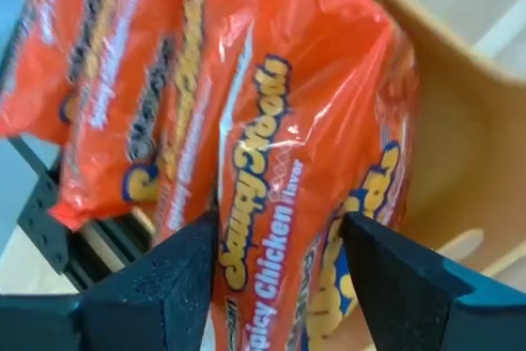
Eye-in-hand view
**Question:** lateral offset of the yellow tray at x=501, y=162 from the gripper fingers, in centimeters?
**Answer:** Right 11.0 centimeters.

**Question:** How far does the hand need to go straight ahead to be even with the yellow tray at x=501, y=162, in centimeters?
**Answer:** 5.7 centimeters.

